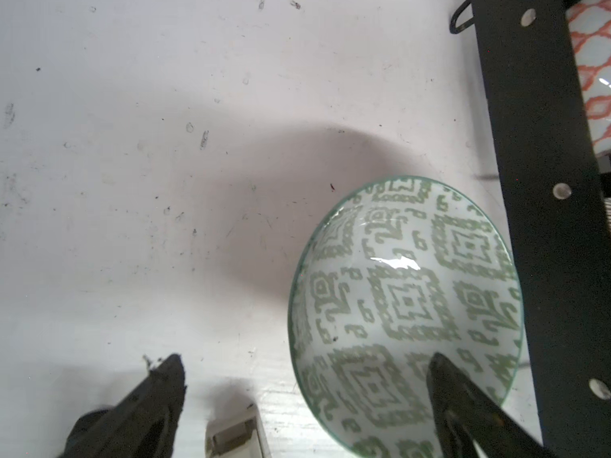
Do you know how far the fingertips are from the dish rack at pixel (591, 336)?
approx. 150 millimetres

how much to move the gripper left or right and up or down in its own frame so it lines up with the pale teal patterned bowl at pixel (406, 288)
right: 66 millimetres / down: 30 millimetres

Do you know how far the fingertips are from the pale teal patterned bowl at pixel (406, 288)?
approx. 101 millimetres

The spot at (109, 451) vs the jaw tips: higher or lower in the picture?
lower

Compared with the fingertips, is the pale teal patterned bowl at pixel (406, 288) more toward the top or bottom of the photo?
top

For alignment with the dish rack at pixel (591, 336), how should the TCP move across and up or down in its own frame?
right: 144 millimetres / down: 25 millimetres

